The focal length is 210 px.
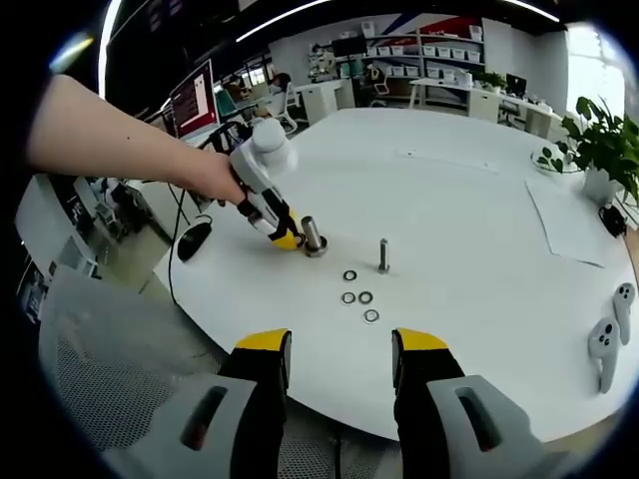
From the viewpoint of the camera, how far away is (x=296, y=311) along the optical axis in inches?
10.75

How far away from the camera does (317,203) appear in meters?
0.435

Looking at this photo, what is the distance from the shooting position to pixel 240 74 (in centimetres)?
365.8

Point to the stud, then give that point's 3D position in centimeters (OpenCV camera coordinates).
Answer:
(314, 236), at (-2.9, -0.4, 30.9)

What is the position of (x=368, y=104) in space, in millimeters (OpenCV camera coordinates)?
(761, -2917, 3866)

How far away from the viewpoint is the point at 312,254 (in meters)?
0.330

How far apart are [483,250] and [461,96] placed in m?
5.304

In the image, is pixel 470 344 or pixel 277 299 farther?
pixel 277 299

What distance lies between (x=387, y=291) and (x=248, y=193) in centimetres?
22.3

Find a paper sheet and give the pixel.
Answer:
(568,226)

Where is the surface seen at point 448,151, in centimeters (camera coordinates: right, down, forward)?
(33.6, -25.6, 51.3)

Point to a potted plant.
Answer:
[600,150]

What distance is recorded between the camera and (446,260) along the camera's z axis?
28.0 cm

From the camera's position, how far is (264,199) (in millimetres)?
278

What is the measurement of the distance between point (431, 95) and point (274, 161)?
5551 millimetres

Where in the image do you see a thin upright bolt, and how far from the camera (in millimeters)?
[383, 254], 265 millimeters

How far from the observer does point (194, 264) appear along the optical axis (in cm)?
38.1

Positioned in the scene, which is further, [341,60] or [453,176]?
[341,60]

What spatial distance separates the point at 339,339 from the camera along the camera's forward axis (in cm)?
23.6

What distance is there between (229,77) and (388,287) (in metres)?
5.878

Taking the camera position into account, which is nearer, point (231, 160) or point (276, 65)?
point (231, 160)
